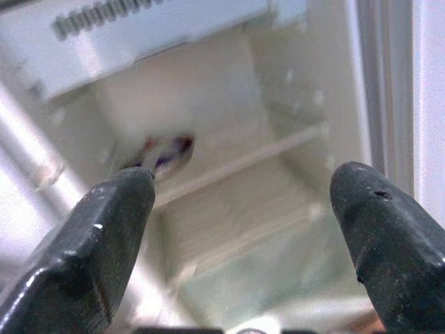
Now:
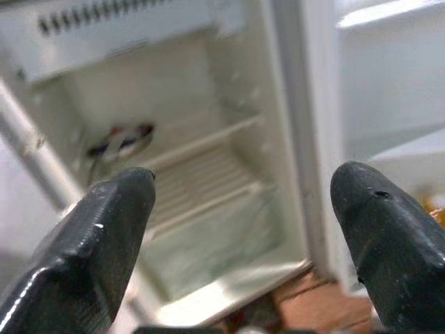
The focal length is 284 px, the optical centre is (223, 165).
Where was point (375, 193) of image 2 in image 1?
on the gripper
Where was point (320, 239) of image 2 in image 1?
hidden
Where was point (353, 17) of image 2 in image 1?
out of view
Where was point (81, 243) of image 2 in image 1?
on the gripper
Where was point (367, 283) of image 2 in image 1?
on the gripper
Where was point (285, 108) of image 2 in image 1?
[373, 121]
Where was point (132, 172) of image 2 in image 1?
on the gripper
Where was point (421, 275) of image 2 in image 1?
on the gripper
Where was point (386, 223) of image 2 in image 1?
on the gripper
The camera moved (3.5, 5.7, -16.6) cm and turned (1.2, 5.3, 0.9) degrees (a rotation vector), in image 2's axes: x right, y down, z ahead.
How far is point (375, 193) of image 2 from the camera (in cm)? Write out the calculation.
Match in image 1: it moves with the camera, so can't triangulate
Estimated depth ≈ 7.6 cm
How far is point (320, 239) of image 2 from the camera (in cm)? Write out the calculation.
Match in image 1: hidden, so can't triangulate
Estimated depth ≈ 61.8 cm
